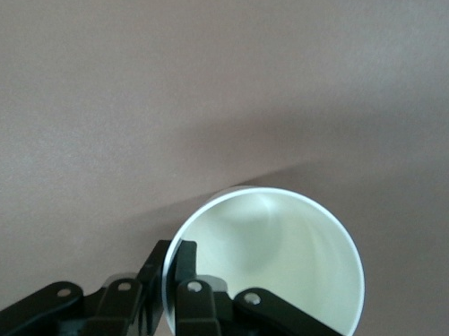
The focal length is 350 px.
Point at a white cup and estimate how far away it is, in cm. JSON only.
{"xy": [272, 239], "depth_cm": 20.6}
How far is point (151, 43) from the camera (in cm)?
21.5
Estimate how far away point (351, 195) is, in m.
0.21
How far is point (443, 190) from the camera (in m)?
0.21
